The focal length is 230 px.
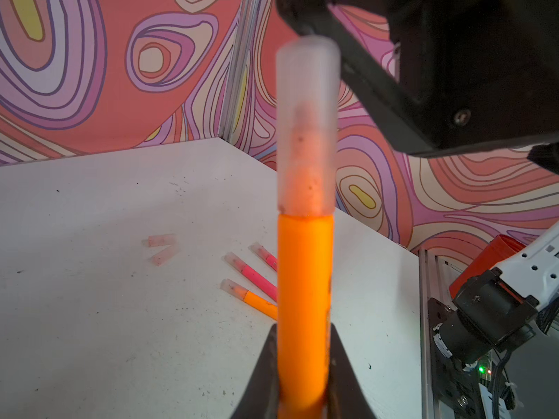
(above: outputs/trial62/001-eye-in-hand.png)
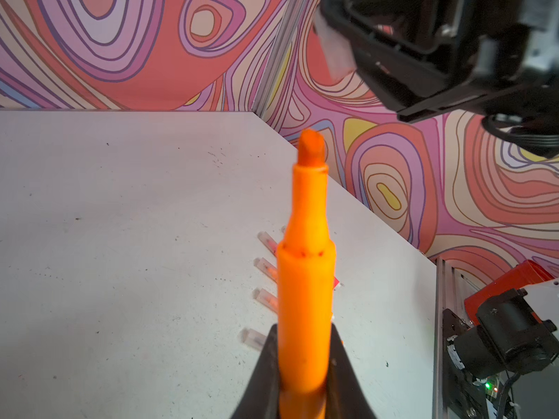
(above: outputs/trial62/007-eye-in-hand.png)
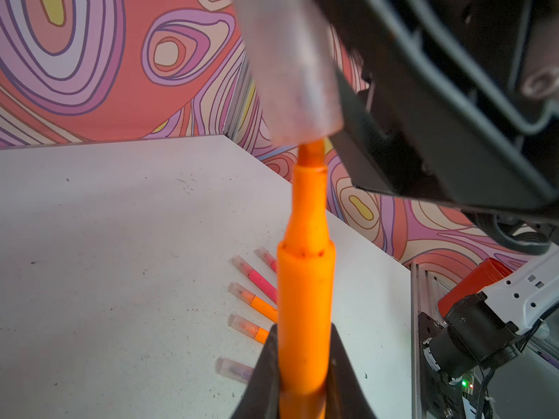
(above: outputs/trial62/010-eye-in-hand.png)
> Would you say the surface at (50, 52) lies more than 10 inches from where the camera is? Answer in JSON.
{"value": true}
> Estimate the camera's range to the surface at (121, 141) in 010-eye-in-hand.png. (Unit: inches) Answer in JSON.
{"value_in": 22.8}
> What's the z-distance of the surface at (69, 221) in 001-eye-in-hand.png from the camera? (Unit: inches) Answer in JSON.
{"value_in": 14.6}
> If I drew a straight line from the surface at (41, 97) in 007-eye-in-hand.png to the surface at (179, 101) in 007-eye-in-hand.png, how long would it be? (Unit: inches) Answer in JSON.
{"value_in": 9.7}
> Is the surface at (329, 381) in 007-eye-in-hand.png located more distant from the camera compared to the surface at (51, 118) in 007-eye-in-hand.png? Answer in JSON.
{"value": false}
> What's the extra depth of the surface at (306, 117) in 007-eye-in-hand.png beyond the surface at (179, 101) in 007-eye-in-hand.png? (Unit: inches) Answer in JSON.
{"value_in": 5.8}
